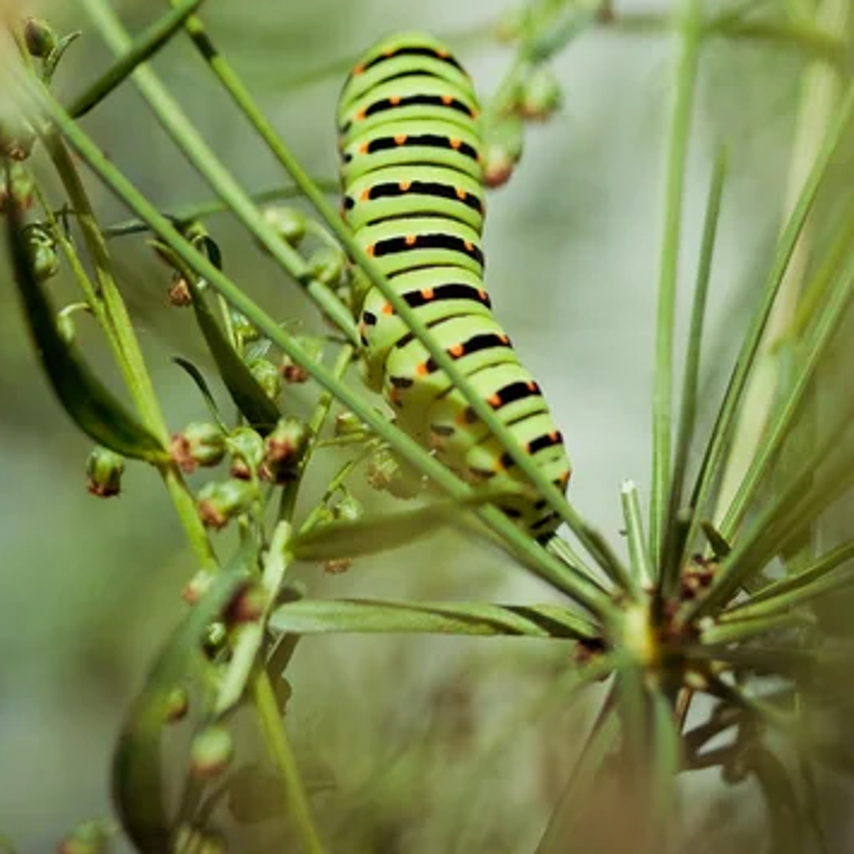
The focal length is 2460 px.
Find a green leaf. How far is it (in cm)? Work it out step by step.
Pixel: (429, 619)
Endpoints: (273, 614), (595, 629)
Size in pixels = √((595 − 273)² + (629 − 614)²) = 322 px
Real size ≈ 1.9 cm
Depth = focal length × real size ÷ size in pixels = 2460 × 1.9 ÷ 322 = 14.5 cm
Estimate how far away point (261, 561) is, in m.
0.145
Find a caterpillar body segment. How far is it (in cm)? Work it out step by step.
Pixel: (434, 268)
Endpoints: (381, 46), (540, 537)
Size in pixels = √((540 − 381)² + (537 − 46)²) = 516 px
Real size ≈ 3.6 cm
Depth = focal length × real size ÷ size in pixels = 2460 × 3.6 ÷ 516 = 17.2 cm
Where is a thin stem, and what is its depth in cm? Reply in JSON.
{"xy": [282, 152], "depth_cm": 14.8}
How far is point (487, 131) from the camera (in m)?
0.184
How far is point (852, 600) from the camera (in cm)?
14.6
